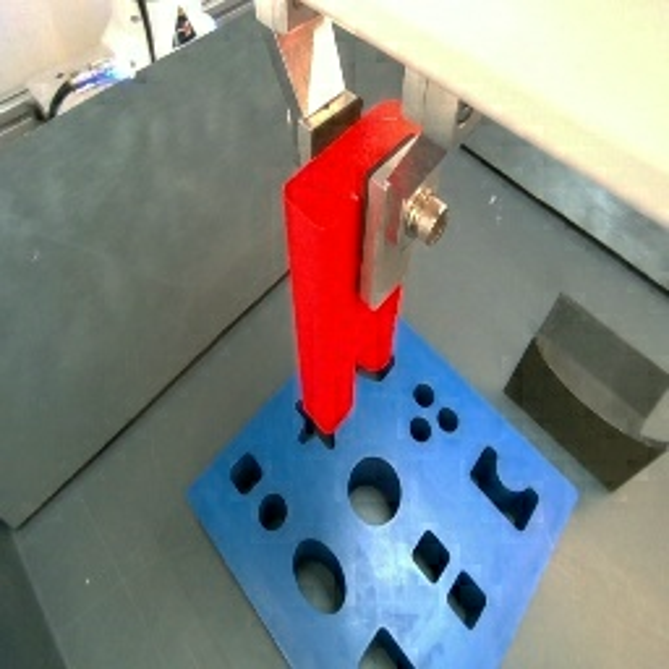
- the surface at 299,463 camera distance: 339 mm
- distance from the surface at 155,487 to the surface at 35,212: 205 mm
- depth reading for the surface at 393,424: 356 mm
